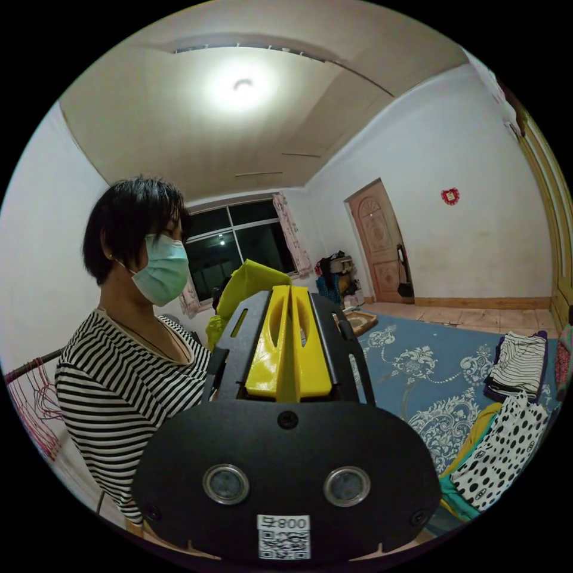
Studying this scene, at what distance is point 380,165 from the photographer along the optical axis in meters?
2.576

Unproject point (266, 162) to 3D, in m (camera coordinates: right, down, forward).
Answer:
(-0.514, -3.063, 3.265)

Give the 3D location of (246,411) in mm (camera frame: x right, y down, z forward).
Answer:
(-14, 40, 47)

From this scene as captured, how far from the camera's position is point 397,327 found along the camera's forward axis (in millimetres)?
1452

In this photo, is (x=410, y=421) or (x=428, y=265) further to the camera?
(x=428, y=265)

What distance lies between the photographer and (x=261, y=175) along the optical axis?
375.4cm

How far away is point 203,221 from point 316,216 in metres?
3.486

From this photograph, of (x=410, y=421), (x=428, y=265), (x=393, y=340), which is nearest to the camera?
(x=410, y=421)

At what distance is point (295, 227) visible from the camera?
15.862 ft

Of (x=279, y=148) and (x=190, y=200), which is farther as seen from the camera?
(x=190, y=200)

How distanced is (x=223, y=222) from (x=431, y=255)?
17.205 ft

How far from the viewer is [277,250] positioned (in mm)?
5017

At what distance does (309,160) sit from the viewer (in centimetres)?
356.6

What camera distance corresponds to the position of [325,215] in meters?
4.668

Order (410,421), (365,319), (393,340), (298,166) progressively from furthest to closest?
(298,166) → (365,319) → (393,340) → (410,421)

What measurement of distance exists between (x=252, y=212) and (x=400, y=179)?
4076 millimetres

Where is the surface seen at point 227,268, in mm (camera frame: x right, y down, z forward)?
(-1737, -684, 4598)

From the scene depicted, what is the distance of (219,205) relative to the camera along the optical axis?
170.11 inches

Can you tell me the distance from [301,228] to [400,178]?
10.360ft

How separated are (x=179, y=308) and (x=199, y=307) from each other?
0.515m

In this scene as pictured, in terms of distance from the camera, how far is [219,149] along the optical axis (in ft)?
7.861

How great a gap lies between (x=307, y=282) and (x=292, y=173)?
126.16 inches

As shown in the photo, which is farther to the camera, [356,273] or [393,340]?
[356,273]
